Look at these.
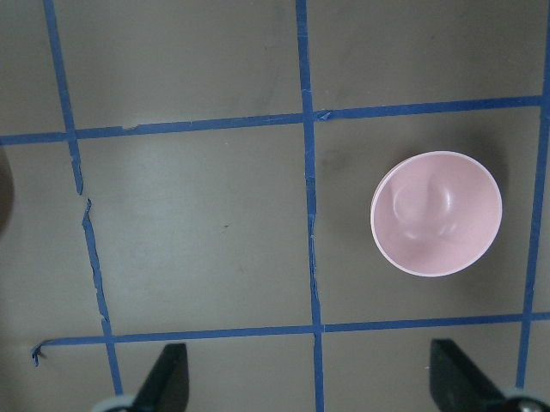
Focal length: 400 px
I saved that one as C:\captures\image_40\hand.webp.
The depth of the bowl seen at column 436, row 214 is 41 cm.
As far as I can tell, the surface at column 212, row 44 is 38 cm from the camera.
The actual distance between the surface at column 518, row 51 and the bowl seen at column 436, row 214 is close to 17 cm.
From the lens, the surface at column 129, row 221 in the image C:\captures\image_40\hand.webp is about 43 cm away.
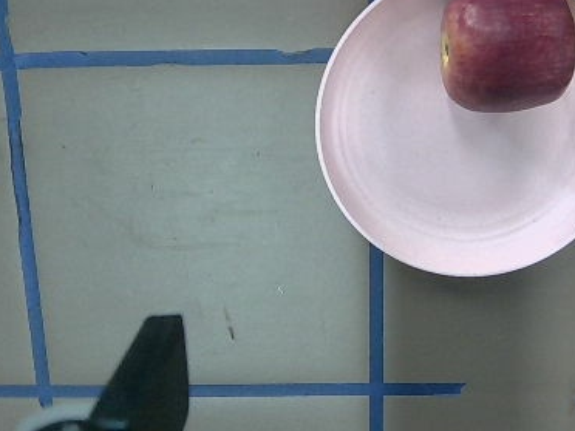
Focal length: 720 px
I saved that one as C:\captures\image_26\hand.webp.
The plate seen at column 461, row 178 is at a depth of 46 cm.
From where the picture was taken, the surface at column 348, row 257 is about 49 cm away.
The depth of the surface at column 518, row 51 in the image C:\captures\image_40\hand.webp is 38 cm.
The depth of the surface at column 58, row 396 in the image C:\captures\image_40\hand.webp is 48 cm.
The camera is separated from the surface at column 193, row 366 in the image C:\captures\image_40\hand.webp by 47 cm.
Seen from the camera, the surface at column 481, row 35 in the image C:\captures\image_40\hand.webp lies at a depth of 37 cm.
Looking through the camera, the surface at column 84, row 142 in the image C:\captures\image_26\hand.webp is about 49 cm away.
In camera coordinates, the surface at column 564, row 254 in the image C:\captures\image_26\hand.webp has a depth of 48 cm.
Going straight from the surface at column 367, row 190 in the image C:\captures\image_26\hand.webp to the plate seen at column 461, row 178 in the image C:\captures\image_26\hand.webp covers 6 cm.
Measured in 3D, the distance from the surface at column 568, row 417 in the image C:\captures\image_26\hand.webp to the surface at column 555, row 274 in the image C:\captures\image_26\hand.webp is 11 cm.
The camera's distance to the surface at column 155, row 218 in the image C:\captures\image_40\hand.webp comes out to 43 cm.
